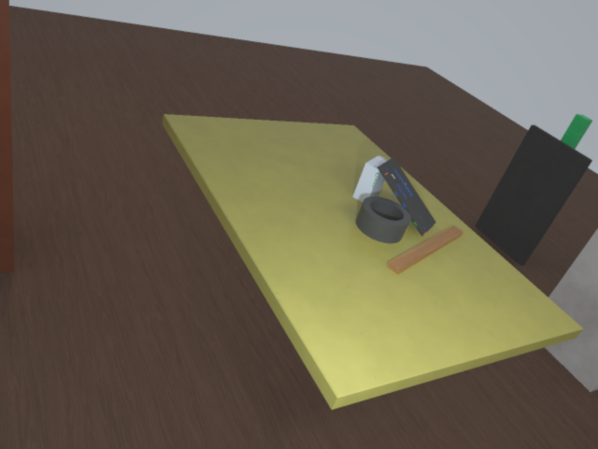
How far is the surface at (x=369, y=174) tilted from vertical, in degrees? About 0 deg
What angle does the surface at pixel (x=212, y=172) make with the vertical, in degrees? About 90 deg
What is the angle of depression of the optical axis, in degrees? About 32 deg
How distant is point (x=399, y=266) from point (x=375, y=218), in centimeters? About 11.6 cm
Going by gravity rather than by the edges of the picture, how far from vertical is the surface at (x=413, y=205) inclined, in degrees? About 58 deg
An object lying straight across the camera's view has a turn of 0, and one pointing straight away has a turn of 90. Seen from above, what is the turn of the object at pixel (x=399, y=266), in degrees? About 47 deg
